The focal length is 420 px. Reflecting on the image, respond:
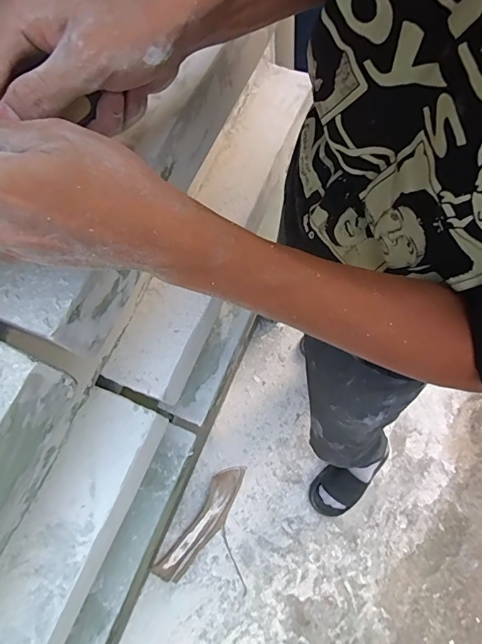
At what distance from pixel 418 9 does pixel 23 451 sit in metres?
0.381

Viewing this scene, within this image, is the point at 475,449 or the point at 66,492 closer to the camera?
the point at 66,492

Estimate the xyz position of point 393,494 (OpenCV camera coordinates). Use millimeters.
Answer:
(442, 496, 1230)

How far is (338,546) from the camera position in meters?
1.192

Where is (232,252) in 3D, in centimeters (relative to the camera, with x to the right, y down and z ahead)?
(-0.5, -3.9, 23.6)

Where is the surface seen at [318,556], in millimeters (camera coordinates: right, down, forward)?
(216, 644, 1188)

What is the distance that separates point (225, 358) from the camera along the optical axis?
2.859 feet

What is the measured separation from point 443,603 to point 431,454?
373mm

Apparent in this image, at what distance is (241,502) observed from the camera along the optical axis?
123.6cm

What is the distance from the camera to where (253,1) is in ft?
0.887

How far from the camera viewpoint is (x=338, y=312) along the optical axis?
0.262 m

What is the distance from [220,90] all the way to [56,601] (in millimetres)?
573

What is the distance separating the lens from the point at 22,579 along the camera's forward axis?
0.501 meters

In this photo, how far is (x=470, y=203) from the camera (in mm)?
240

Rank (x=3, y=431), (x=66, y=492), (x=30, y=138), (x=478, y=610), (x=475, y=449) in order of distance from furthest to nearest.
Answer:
(x=475, y=449)
(x=478, y=610)
(x=66, y=492)
(x=3, y=431)
(x=30, y=138)

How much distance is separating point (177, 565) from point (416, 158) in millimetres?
1221

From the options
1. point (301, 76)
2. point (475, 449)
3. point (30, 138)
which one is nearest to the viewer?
point (30, 138)

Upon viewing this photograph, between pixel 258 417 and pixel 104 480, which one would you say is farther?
pixel 258 417

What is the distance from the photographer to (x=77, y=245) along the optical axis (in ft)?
0.740

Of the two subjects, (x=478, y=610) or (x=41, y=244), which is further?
(x=478, y=610)

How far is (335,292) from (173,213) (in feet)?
0.352

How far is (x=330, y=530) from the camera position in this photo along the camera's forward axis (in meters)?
1.204

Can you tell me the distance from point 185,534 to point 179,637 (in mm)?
238
